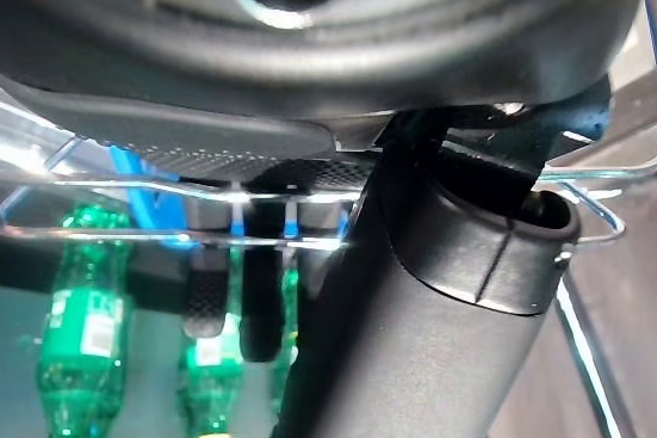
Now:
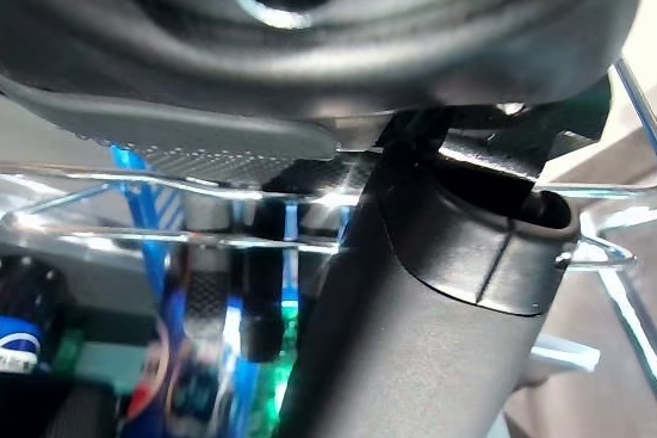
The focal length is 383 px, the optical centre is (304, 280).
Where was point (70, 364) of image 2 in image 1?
out of view
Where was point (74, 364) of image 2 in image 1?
out of view
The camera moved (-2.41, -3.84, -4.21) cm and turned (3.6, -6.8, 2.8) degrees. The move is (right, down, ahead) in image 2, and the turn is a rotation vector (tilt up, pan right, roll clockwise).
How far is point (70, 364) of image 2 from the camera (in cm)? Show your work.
Same point in image 1: out of view, so can't triangulate
Depth ≈ 52.0 cm
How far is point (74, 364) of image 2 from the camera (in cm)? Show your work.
Same point in image 1: out of view, so can't triangulate
Depth ≈ 53.5 cm
